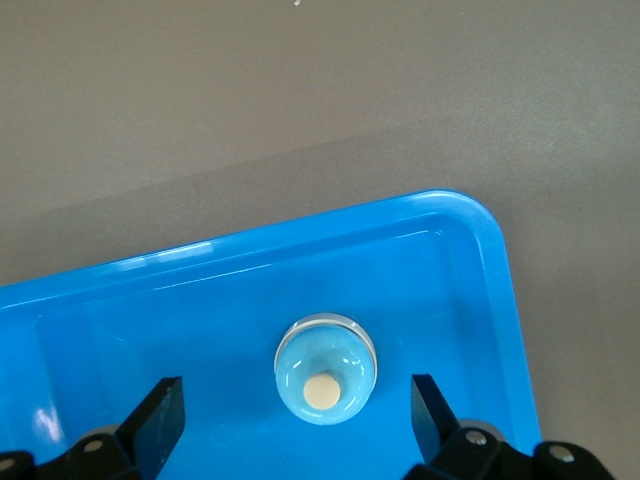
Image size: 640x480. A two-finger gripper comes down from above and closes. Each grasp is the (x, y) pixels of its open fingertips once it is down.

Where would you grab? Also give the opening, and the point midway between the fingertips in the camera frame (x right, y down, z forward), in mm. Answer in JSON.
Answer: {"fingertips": [[259, 349], [392, 377]], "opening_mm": 86, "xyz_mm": [2, 77, 243]}

